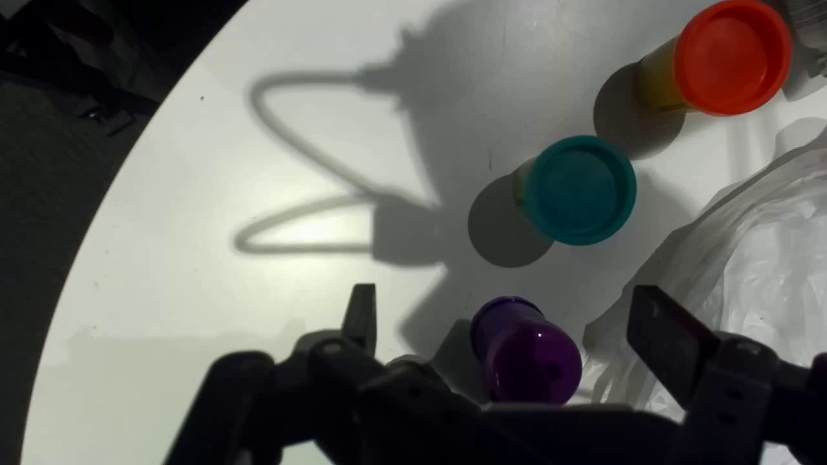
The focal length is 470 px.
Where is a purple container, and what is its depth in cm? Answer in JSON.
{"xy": [533, 355], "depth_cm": 22.1}
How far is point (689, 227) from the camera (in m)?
0.283
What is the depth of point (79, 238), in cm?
106.4
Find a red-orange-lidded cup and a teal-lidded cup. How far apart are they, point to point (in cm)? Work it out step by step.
Red-orange-lidded cup: pixel (733, 58), depth ≈ 21.9 cm
Teal-lidded cup: pixel (580, 190), depth ≈ 22.1 cm
Offset across the image ≈ 9.3 cm
Depth offset = 22.1 − 21.9 = 0.2 cm
Total distance = √(offset across the image² + depth offset²) = √(9.3² + 0.2²) = 9.3 cm
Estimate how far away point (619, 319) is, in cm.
28.9
